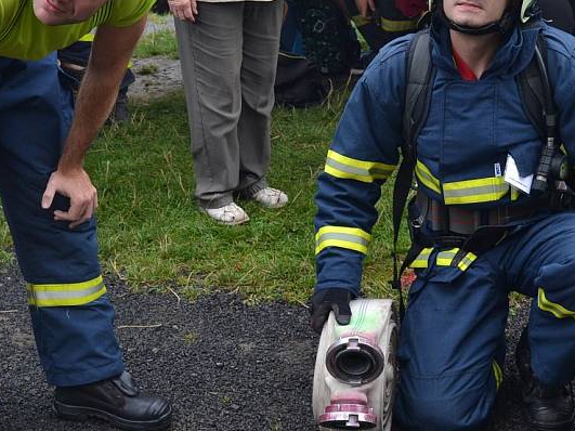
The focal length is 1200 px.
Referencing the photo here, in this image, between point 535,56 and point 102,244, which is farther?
point 102,244

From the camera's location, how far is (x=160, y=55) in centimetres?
989

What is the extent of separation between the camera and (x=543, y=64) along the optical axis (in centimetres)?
377

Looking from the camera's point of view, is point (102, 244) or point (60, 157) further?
point (102, 244)

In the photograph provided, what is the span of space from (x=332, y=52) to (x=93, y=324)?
4328 mm

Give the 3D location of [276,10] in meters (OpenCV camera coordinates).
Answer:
(-0.05, -1.01, 5.90)

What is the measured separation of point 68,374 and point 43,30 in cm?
120

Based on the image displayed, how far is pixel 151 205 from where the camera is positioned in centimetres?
618

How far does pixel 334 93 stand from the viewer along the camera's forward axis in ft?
26.3

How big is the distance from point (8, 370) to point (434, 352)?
5.37 ft

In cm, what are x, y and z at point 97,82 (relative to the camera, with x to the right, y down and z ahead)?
(-59, -42, 376)

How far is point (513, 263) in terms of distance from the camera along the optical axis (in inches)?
154

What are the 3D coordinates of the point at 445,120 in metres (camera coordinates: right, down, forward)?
(0.51, -0.30, 3.86)

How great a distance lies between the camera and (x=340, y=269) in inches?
154

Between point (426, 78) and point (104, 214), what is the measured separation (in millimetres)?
2646

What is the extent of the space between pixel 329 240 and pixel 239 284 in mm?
1336

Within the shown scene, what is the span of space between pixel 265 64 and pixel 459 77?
7.41ft

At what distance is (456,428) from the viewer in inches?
150

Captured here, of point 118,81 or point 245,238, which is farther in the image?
point 245,238

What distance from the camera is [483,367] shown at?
3915mm

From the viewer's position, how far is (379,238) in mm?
5634
